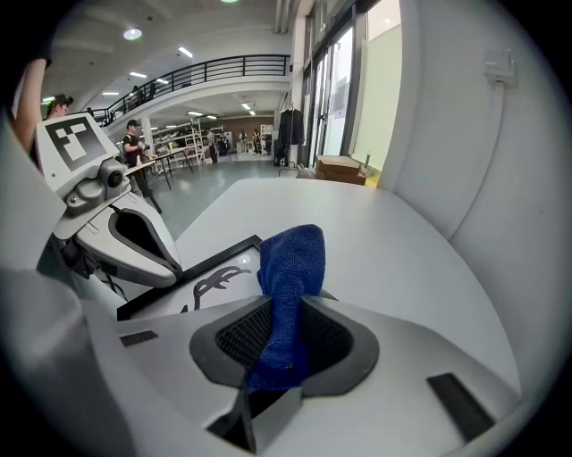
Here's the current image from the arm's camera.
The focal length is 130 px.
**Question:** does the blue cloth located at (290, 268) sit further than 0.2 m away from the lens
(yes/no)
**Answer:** No.

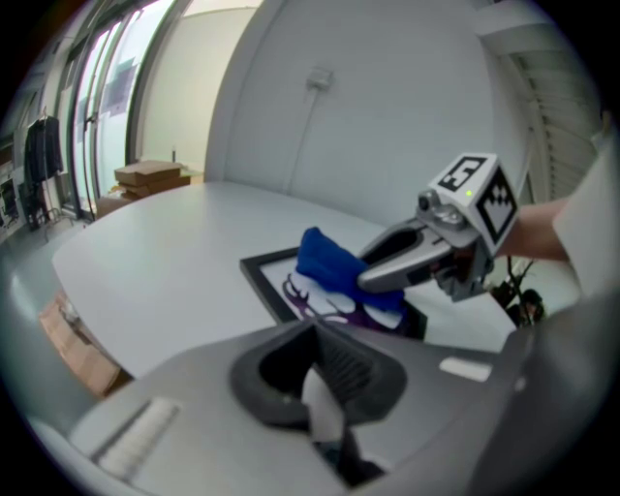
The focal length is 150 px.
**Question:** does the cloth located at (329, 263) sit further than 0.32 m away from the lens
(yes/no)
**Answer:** No.

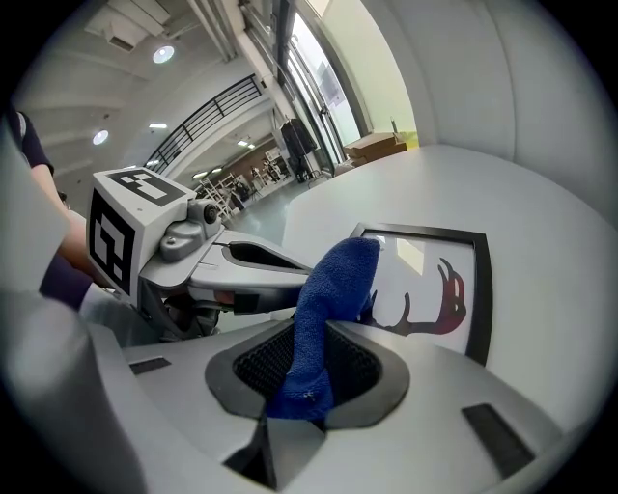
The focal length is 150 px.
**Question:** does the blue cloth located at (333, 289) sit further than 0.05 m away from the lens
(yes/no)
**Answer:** Yes.

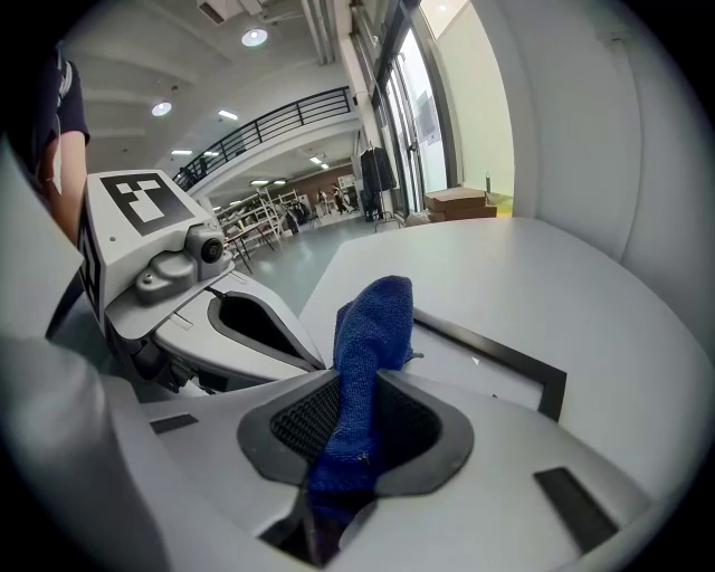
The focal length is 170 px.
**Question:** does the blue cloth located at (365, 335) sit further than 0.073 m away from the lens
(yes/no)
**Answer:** Yes.

